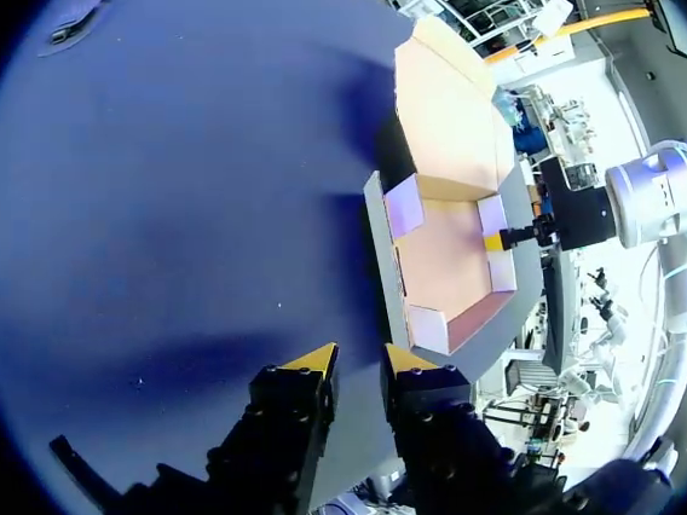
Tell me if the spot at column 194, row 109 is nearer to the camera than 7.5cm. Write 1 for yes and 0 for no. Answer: 0
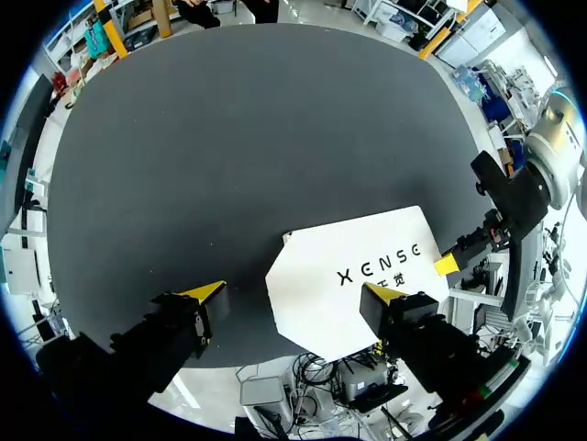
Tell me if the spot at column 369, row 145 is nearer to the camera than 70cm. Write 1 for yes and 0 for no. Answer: 1
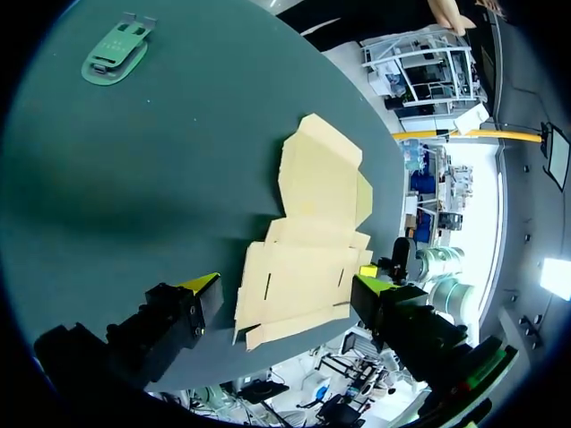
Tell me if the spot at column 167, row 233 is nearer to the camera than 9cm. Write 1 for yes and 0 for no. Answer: 0
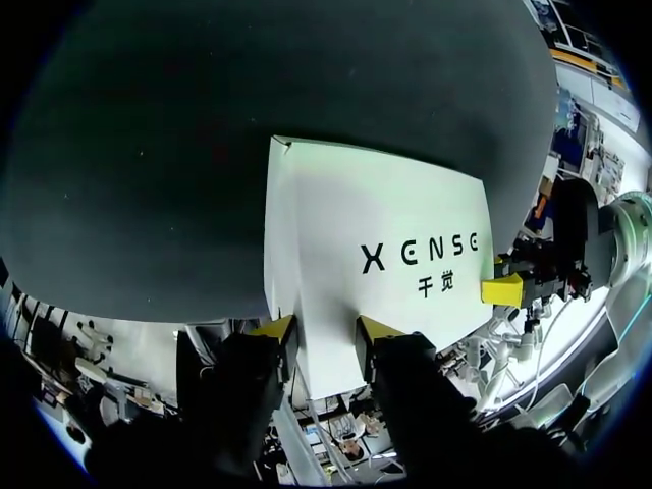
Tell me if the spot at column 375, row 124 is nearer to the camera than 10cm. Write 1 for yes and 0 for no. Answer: 0
